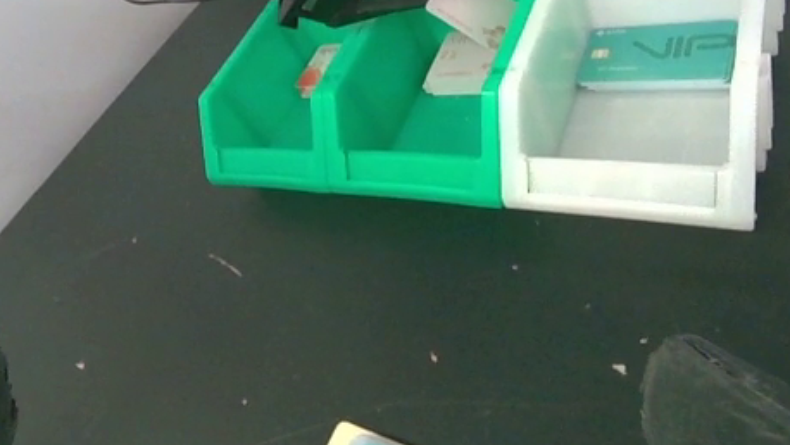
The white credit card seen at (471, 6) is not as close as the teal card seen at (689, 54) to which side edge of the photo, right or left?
right
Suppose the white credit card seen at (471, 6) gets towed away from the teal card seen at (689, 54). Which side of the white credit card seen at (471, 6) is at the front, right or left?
left
